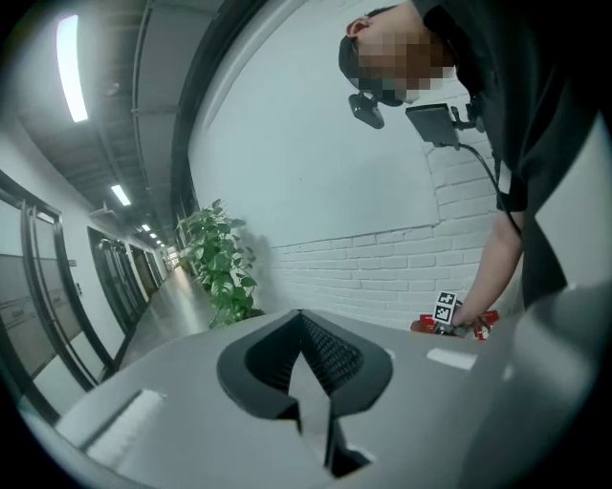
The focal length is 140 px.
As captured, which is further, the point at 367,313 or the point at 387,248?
the point at 367,313

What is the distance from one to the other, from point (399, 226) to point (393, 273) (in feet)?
0.744

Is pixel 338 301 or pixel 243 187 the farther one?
pixel 243 187

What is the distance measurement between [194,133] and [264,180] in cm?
199.9

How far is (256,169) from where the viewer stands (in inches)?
37.24

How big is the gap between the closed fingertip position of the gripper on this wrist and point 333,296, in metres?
0.855

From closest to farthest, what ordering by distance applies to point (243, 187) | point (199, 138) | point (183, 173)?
point (243, 187) < point (199, 138) < point (183, 173)

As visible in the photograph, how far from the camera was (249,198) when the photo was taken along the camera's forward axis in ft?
3.652

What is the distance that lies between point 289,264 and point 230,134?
4.059 ft

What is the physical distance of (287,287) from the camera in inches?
46.74

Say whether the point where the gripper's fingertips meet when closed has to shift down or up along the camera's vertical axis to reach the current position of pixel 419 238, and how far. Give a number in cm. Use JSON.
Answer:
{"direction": "up", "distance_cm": 7.7}

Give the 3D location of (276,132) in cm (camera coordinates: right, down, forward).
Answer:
(-16.7, -66.9, 72.7)

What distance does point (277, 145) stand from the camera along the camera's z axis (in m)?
0.761

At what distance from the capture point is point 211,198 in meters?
1.663

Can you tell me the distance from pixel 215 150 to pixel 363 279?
183.0 centimetres

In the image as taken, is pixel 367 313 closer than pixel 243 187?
Yes

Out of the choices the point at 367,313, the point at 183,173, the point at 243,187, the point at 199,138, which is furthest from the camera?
the point at 183,173

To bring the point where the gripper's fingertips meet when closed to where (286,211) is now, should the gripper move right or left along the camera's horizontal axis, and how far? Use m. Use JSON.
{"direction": "left", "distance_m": 0.125}

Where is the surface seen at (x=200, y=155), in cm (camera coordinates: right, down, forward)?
(-146.9, -125.5, 158.0)

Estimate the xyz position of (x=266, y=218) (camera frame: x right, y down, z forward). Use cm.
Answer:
(-28.9, -19.5, 105.3)

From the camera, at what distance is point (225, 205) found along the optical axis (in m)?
1.453

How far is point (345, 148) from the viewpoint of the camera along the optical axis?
0.549 metres

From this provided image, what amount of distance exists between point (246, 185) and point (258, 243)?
498 mm

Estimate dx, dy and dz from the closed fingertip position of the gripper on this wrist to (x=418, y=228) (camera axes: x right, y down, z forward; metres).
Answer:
(0.441, -0.115, 0.376)

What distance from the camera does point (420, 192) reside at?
1.433 feet

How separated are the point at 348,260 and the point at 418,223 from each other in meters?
0.377

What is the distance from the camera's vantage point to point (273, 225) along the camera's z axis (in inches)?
40.58
